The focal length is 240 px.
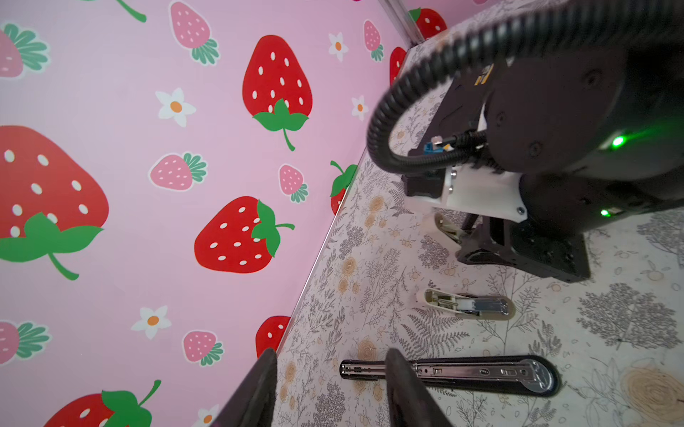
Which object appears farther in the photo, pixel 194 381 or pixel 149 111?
pixel 194 381

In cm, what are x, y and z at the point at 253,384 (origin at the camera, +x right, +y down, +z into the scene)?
(-2.4, 4.6, 7.3)

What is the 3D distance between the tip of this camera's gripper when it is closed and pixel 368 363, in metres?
0.331

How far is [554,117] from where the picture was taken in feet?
0.326

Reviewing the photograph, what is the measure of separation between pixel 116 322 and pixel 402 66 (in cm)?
92.4

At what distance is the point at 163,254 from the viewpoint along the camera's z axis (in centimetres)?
47.5

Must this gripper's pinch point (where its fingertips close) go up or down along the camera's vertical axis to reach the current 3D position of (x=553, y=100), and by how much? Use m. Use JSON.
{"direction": "up", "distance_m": 0.099}

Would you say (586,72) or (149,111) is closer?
(586,72)

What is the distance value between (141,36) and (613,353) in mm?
753

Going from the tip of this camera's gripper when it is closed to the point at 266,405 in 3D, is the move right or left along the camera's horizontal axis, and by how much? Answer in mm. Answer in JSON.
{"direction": "left", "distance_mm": 20}

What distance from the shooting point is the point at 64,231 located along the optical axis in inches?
15.52

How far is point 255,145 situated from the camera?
54.1cm

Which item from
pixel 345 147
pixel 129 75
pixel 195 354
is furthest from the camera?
pixel 345 147

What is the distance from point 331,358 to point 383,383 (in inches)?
5.02

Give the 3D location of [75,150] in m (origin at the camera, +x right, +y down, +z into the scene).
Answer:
(-0.417, -0.113, 0.389)

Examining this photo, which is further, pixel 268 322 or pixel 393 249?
pixel 268 322

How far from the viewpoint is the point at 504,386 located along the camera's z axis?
0.265 m

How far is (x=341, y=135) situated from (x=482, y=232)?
0.519 m

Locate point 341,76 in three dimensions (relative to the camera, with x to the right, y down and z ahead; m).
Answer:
(0.025, -0.366, 0.634)

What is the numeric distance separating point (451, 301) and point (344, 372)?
8.37 inches

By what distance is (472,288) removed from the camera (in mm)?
337

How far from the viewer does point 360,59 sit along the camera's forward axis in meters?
0.657

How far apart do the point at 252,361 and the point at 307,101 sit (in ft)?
2.052

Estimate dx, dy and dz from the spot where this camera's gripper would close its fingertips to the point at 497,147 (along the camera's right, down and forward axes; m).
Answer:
(0.088, -0.089, 0.032)

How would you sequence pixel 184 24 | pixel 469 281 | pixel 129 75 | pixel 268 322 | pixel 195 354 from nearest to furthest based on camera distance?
pixel 469 281 < pixel 129 75 < pixel 184 24 < pixel 195 354 < pixel 268 322

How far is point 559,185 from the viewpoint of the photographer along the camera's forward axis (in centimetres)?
15.9

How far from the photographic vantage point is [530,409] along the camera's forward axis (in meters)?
0.252
